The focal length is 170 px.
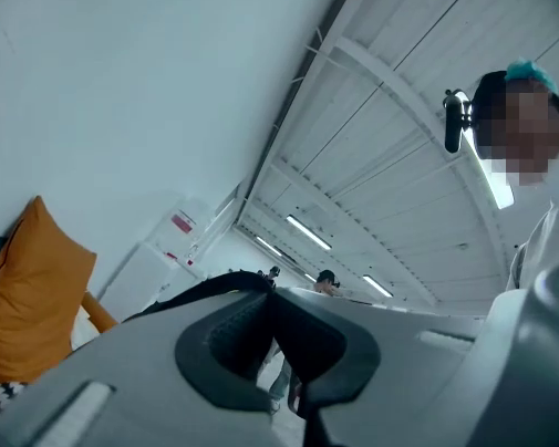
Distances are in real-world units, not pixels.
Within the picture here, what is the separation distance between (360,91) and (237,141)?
1.307 meters

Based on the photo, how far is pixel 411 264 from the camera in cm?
297.1

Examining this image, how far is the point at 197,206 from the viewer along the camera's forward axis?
125.2 centimetres

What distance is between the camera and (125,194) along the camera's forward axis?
2.060 feet

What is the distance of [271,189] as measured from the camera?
143.85 inches

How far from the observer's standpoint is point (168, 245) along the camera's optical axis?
111.7 centimetres

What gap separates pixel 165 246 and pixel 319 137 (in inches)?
81.65

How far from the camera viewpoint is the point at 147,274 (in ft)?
3.189

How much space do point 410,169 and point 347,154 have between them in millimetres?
789

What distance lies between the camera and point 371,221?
270.5 centimetres

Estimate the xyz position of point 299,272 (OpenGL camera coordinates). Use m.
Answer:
(0.683, -1.699, -5.639)

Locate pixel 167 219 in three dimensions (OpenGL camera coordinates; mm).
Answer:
(-872, 14, -1149)

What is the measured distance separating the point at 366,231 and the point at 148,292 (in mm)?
3298

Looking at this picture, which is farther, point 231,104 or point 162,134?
point 231,104

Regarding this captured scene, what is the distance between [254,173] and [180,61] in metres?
2.823

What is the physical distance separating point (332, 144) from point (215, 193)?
5.308 ft

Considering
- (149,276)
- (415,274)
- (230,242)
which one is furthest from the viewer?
(230,242)

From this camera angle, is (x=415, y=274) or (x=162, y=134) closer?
(x=162, y=134)

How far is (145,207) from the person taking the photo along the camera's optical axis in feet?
2.817

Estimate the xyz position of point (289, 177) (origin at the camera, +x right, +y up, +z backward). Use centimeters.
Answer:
(17.1, 77.1, -271.0)

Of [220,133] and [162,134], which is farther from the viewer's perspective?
[220,133]

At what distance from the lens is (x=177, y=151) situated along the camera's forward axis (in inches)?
31.57

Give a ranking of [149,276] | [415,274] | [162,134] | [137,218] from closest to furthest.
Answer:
[162,134]
[137,218]
[149,276]
[415,274]
